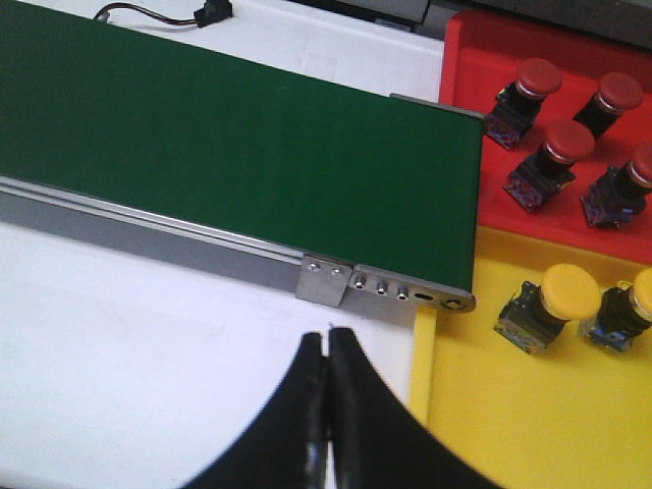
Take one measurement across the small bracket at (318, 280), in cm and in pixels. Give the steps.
True size ≈ 3.2 cm
Edges: (300, 276), (345, 287)
Size in the image = sqrt((345 - 300)^2 + (287 - 276)^2) = 46 px
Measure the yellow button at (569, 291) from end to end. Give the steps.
True size ≈ 3.6 cm
Edges: (541, 291), (599, 291)
Size in the image = 599 - 541 = 58 px
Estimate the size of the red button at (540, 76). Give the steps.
True size ≈ 3.6 cm
Edges: (518, 76), (561, 76)
Size in the image = 561 - 518 = 43 px
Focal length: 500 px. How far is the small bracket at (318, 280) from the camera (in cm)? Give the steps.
Distance from the camera = focal length * true size / size in the image = 500 * 3.2 / 46 = 34.8 cm
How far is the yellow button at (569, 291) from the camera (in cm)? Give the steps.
Distance from the camera = focal length * true size / size in the image = 500 * 3.6 / 58 = 31.0 cm
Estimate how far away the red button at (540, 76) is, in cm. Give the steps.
Distance from the camera = focal length * true size / size in the image = 500 * 3.6 / 43 = 41.9 cm
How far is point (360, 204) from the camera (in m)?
0.34
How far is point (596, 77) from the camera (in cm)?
53.1
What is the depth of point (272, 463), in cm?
6.5
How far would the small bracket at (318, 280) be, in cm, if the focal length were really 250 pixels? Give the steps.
Distance from the camera = focal length * true size / size in the image = 250 * 3.2 / 46 = 17.4 cm
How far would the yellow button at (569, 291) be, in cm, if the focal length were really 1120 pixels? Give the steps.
Distance from the camera = focal length * true size / size in the image = 1120 * 3.6 / 58 = 69.5 cm
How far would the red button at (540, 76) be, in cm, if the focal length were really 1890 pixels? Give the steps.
Distance from the camera = focal length * true size / size in the image = 1890 * 3.6 / 43 = 158.2 cm
